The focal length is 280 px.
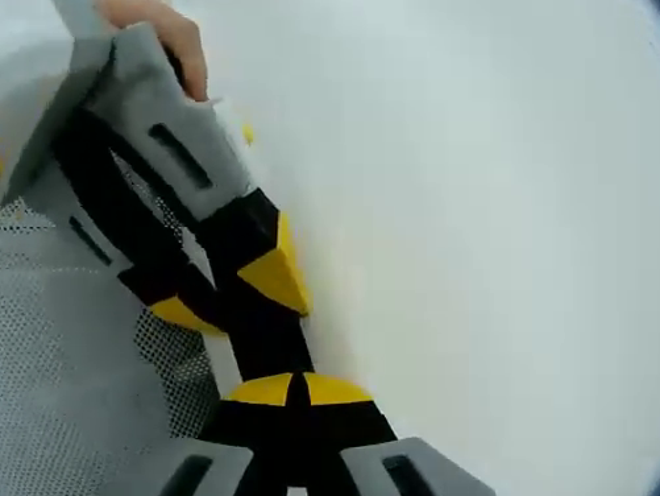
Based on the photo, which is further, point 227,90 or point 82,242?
point 227,90

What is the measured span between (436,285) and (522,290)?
0.158ft

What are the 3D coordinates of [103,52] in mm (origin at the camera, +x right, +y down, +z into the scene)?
(-53, -49, 37)

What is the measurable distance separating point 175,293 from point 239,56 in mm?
198

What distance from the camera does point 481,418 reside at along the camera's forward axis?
111 mm

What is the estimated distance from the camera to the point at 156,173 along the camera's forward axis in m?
0.07

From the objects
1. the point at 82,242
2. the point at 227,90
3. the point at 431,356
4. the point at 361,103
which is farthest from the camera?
the point at 227,90

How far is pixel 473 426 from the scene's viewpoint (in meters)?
0.11

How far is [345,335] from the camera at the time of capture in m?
0.14

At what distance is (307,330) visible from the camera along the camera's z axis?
0.14 meters

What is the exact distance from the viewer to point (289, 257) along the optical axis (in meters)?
0.10

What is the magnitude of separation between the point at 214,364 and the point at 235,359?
0.02m

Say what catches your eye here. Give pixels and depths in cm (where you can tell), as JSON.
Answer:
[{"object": "remote", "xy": [261, 327], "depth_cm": 13.5}, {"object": "basket", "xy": [24, 368]}]

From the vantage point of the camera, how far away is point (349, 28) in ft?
0.52

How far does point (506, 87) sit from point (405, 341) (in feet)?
0.53

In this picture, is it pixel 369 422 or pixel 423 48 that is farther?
pixel 423 48

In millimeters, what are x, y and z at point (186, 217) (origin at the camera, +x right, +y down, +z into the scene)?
(-47, -10, 83)

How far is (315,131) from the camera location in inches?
6.11
